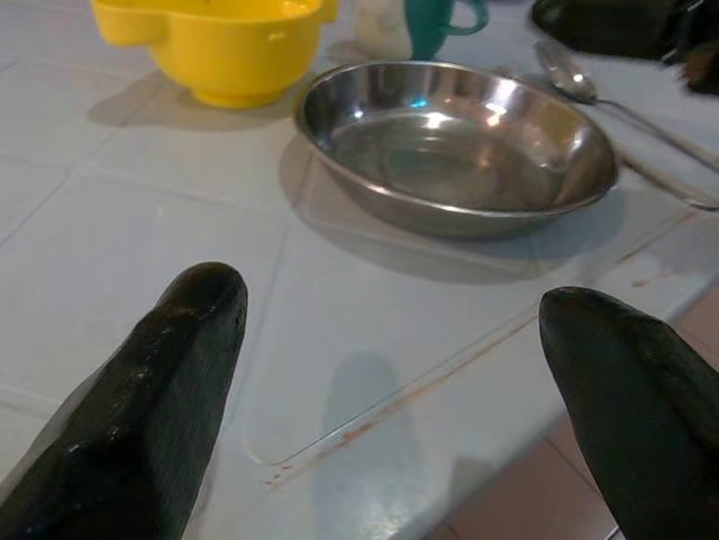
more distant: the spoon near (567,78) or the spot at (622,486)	spoon near (567,78)
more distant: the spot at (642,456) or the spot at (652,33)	spot at (652,33)
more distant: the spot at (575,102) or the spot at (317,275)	spot at (575,102)
